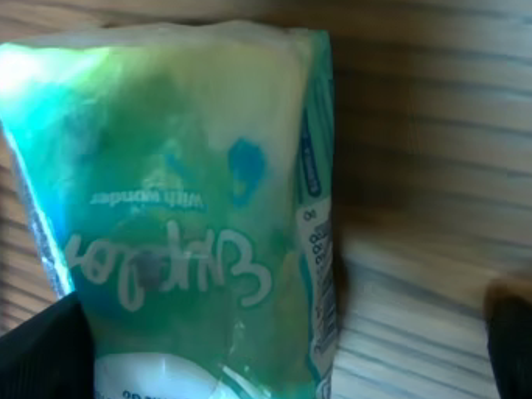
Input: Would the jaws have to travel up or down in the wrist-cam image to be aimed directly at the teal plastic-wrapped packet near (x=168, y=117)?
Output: up
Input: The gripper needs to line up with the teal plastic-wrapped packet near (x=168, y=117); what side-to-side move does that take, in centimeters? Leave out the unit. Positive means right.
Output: -1.9
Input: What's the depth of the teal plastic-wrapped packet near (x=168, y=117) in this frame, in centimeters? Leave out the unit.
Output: 7.1
